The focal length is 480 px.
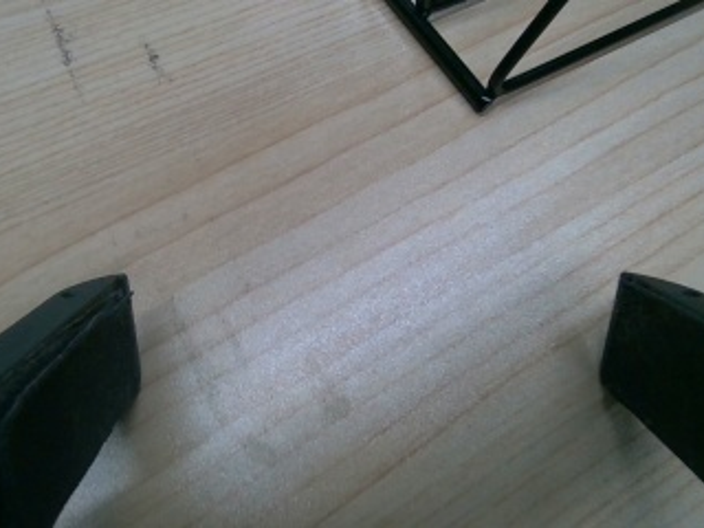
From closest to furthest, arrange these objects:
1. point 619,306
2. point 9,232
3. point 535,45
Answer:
point 619,306 → point 9,232 → point 535,45

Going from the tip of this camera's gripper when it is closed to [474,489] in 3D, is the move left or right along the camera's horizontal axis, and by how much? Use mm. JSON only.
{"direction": "right", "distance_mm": 21}

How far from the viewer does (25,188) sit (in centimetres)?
11.0

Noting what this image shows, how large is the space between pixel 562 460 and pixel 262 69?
0.116 metres

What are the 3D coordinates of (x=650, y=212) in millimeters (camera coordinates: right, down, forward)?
(70, -12, 116)

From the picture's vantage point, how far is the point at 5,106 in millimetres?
119

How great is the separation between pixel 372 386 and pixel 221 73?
0.295ft

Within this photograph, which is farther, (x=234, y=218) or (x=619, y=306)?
(x=234, y=218)

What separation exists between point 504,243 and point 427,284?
2.1 centimetres

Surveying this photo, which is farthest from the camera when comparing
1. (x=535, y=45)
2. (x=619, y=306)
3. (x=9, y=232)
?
(x=535, y=45)

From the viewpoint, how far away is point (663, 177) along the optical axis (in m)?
0.120

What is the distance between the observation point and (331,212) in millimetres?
112

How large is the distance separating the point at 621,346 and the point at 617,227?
3.9 cm

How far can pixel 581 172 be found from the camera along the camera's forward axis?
120 millimetres

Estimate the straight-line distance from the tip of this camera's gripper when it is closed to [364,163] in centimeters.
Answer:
3.2

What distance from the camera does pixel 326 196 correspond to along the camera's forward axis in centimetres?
11.4

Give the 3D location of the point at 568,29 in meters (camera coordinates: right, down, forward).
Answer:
(0.060, -0.065, 0.136)

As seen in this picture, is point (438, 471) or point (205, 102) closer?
point (438, 471)

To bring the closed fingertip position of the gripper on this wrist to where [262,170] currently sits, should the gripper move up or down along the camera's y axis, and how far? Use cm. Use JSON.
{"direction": "up", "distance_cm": 3.0}

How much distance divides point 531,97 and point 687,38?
50 millimetres

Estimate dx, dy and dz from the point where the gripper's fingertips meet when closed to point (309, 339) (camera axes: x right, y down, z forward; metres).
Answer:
(-0.011, 0.009, -0.013)

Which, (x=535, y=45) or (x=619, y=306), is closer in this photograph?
(x=619, y=306)

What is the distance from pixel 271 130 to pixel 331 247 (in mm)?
35

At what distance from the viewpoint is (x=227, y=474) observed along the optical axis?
0.296 feet

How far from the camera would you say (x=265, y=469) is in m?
0.091

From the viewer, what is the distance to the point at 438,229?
0.367 feet

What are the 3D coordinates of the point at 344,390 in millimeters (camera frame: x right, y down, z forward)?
(-2, 26, 97)
